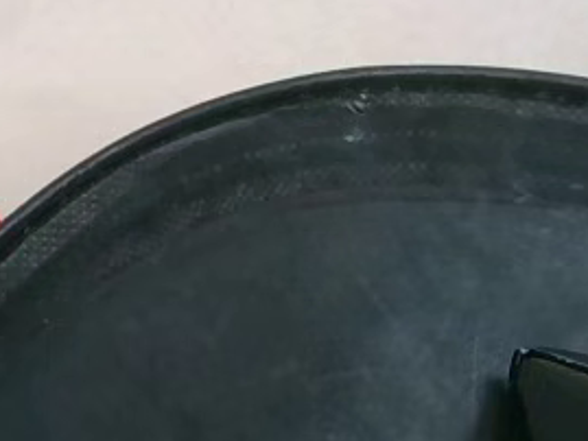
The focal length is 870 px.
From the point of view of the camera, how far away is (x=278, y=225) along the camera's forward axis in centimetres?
12.3

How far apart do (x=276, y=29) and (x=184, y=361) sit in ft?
0.30

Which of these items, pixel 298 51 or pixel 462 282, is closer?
pixel 462 282

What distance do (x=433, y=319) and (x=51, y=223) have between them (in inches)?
2.08

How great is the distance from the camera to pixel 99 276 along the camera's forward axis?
0.366 ft

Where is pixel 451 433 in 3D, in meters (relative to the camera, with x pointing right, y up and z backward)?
(0.019, -0.026, -0.106)

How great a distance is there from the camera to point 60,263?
0.362ft

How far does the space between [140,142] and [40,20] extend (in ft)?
0.24

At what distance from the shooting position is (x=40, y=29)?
0.18 metres

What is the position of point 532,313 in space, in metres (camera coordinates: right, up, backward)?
(0.031, -0.013, -0.119)

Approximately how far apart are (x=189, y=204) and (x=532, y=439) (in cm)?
5.4

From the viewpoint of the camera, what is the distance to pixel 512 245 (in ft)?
0.41

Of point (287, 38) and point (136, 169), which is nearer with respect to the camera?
point (136, 169)

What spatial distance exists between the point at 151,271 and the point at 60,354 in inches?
0.67

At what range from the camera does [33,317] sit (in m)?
0.11

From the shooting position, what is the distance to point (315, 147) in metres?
0.13

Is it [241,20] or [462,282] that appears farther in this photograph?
[241,20]

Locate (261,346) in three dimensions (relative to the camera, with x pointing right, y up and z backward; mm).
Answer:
(-4, -17, -113)

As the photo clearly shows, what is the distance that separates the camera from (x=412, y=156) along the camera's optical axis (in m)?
0.13

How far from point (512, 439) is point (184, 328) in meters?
0.04

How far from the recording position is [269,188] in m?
0.12
